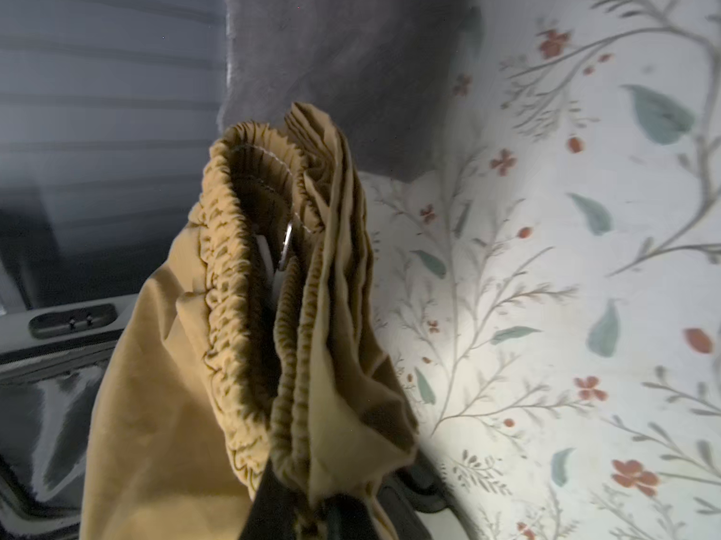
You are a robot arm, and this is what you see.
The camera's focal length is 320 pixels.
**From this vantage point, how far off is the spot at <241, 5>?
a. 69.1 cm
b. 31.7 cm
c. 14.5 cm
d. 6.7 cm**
b

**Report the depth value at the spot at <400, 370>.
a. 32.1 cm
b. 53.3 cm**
a

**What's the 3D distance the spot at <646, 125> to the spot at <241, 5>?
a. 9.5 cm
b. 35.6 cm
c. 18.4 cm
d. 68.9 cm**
b

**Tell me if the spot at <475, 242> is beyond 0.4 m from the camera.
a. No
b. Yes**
a

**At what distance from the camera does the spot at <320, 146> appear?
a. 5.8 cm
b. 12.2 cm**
b

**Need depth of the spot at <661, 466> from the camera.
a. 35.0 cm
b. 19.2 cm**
b

